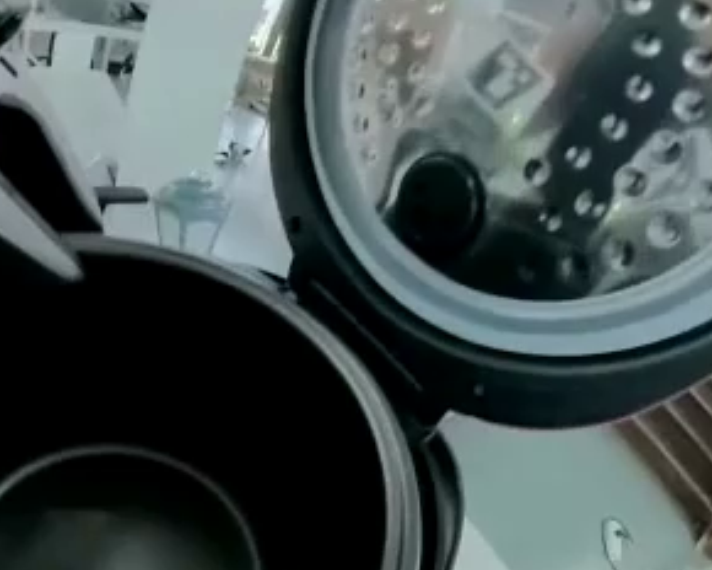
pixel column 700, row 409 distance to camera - 176.2 centimetres.
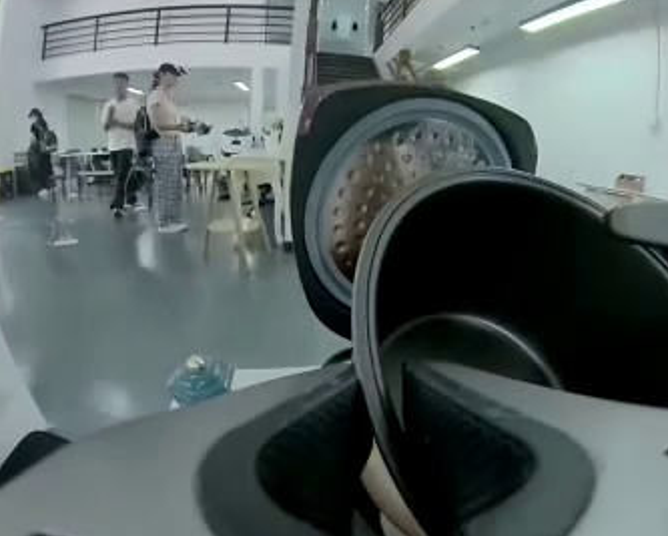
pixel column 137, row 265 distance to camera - 222.9 centimetres.
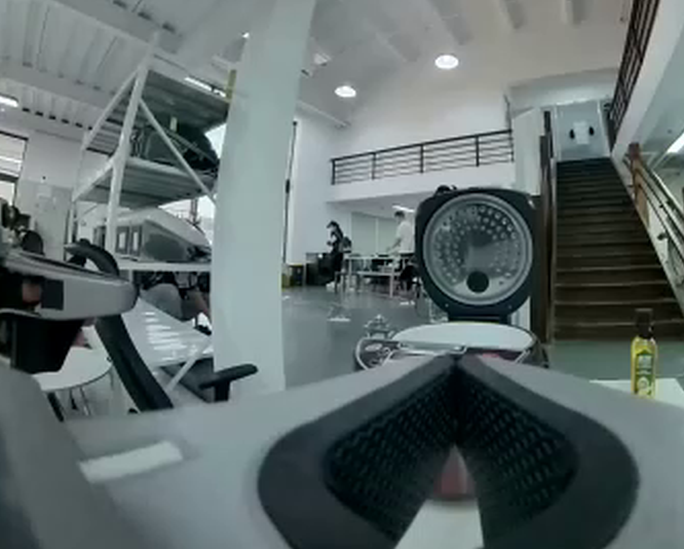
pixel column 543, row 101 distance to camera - 451.9 centimetres.
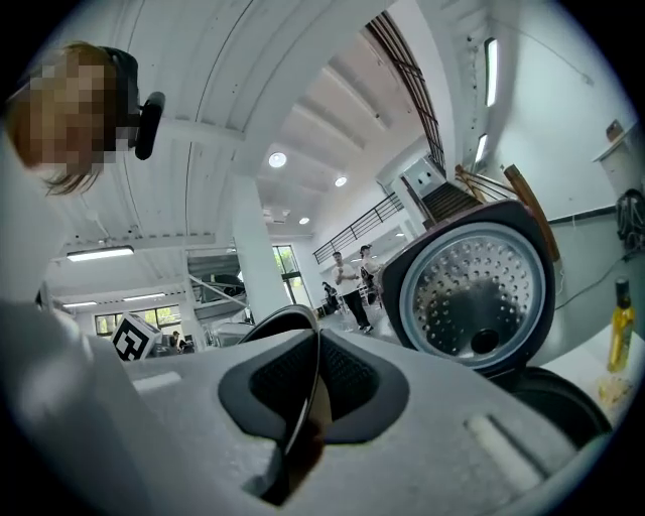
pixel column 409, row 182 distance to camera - 485.3 centimetres.
